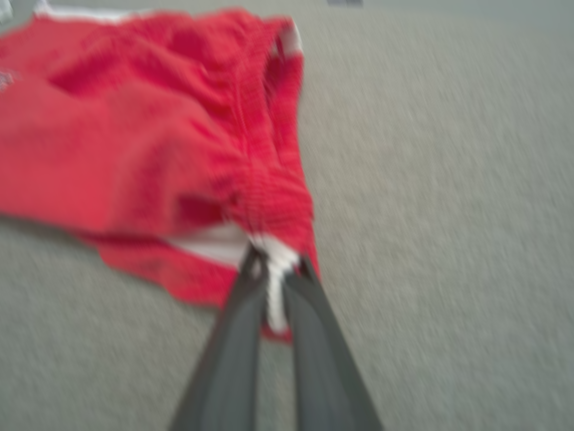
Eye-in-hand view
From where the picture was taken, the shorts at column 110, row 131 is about 12.9 cm away.
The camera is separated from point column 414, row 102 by 19.0 cm.
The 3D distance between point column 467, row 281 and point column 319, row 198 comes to 7.3 cm.
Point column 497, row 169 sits 16.1 cm from the camera.
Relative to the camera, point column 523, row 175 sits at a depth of 16.0 cm.
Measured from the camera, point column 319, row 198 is 14.9 cm away.
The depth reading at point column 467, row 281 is 13.0 cm.
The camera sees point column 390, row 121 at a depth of 17.9 cm.
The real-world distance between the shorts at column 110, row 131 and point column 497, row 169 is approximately 19.6 cm.
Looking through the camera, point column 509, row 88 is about 20.4 cm away.
